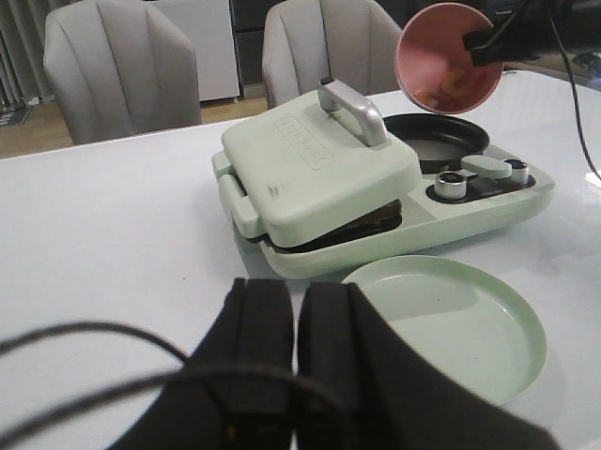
**Question:** Which is further off, the spot at (76, 203) or the spot at (81, 169)?
**Answer:** spot at (81, 169)

**Question:** Which is closest to the camera between the spot at (132, 96) and the spot at (275, 312)?
**Answer:** spot at (275, 312)

**Question:** From the camera's point of view, which is nearer: the spot at (138, 292) or the spot at (253, 328)?
**Answer:** spot at (253, 328)

**Question:** I want to know how far the spot at (275, 312) is from the spot at (76, 203). Answer in mm. Leave out the unit.
**Answer:** 659

**Question:** Give me the range from the camera to the spot at (84, 218). Answer in mm. Leave out the unit.
**Answer:** 634

**Question:** What distance separates the spot at (84, 218) from the spot at (253, 328), in mm? Leave out the unit.
**Answer:** 614

